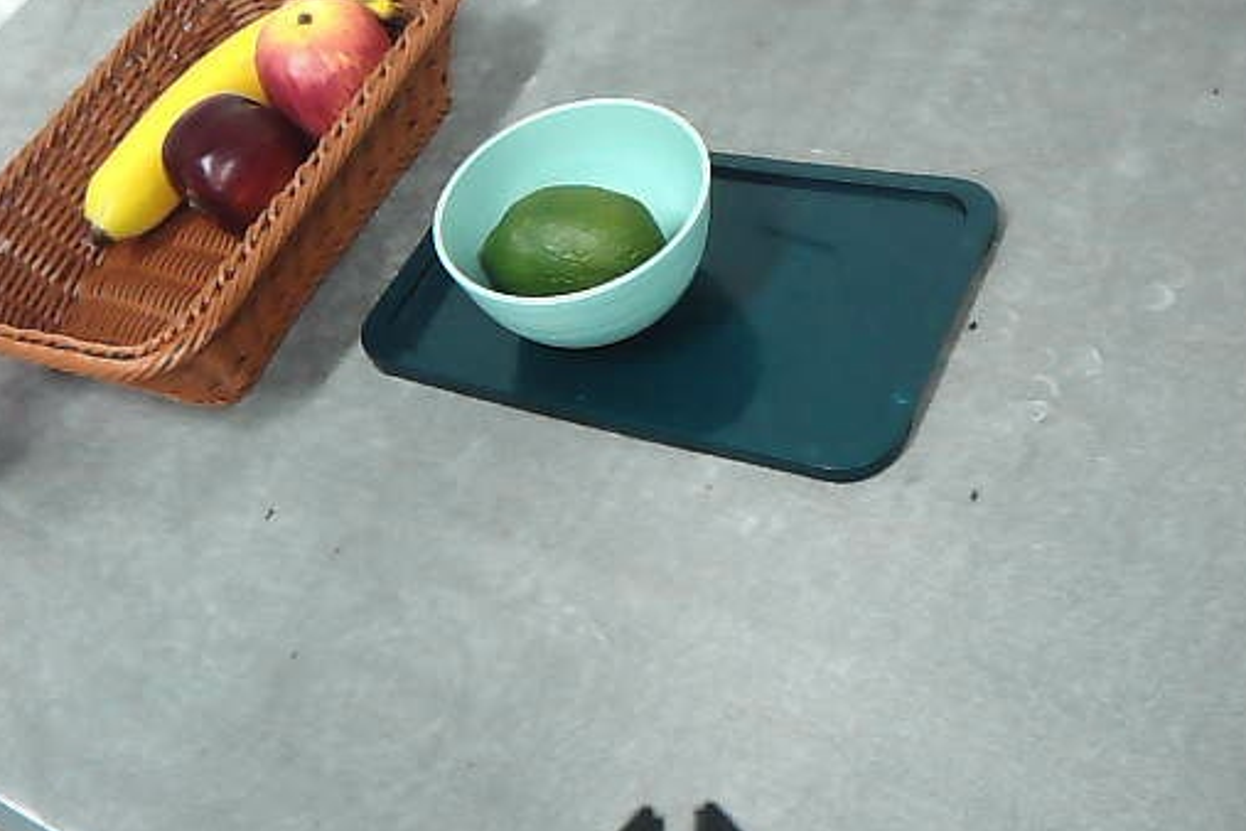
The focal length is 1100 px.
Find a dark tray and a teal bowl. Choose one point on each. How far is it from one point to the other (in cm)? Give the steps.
Dark tray: at (851, 311), depth ≈ 47.3 cm
Teal bowl: at (586, 163), depth ≈ 50.7 cm
Offset in the image plane ≈ 13.8 cm
Depth offset = 50.7 − 47.3 = 3.4 cm
Distance = √(offset in the image plane² + depth offset²) = √(13.8² + 3.4²) = 14.2 cm
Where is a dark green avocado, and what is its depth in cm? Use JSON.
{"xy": [573, 239], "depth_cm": 46.4}
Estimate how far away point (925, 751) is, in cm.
37.2
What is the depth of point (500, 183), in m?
0.504
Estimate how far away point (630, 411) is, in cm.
47.3
